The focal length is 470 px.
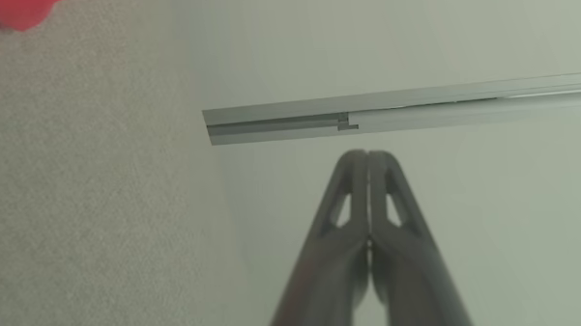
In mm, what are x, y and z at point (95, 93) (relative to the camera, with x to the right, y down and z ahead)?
(-100, -37, 263)

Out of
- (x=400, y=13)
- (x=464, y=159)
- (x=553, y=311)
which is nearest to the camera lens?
(x=400, y=13)

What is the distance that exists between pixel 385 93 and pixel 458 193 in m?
0.23

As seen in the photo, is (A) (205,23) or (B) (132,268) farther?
(A) (205,23)

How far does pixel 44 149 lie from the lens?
0.731 feet

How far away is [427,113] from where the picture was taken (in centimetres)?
72.2

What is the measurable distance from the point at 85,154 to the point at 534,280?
0.87 metres

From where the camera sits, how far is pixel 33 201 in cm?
21.5

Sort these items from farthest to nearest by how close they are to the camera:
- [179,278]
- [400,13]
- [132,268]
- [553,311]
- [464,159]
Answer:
1. [553,311]
2. [464,159]
3. [400,13]
4. [179,278]
5. [132,268]

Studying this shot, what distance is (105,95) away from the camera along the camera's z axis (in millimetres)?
274

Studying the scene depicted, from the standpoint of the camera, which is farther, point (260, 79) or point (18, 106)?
point (260, 79)

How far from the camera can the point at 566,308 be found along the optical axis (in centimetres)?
89.6

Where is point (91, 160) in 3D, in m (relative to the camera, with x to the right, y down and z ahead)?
(-0.098, -0.002, 0.257)

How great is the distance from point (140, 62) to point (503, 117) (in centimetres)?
58.6

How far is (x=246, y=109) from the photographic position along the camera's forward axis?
73.4 cm

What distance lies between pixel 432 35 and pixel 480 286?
1.691 ft

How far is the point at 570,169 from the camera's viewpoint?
74.2 cm

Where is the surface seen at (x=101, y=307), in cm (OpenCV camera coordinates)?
(-9.4, 7.2, 26.1)

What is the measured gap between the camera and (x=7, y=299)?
0.660 feet

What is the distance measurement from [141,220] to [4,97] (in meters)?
0.13

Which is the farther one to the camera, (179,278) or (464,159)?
(464,159)

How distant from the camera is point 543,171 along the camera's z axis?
0.75m

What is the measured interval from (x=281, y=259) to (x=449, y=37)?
0.48 meters
